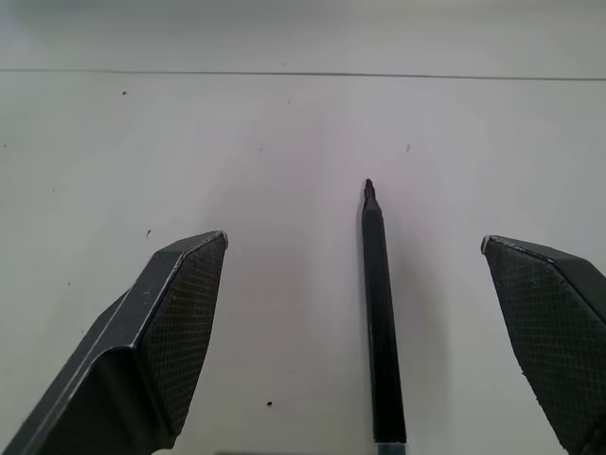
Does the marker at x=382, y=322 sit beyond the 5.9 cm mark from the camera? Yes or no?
yes
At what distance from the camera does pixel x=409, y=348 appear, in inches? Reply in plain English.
Seen from the camera, pixel x=409, y=348 lies at a depth of 5.3 in.
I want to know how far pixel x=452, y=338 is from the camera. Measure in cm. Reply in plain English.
Looking through the camera, pixel x=452, y=338 is about 13.3 cm away.
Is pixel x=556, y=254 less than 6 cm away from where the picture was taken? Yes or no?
no
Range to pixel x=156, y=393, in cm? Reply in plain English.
The z-distance from the camera to pixel x=156, y=393 is 6.3 cm.
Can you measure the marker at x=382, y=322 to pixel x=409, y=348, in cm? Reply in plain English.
The Euclidean distance from the marker at x=382, y=322 to pixel x=409, y=348 measures 1.3 cm.
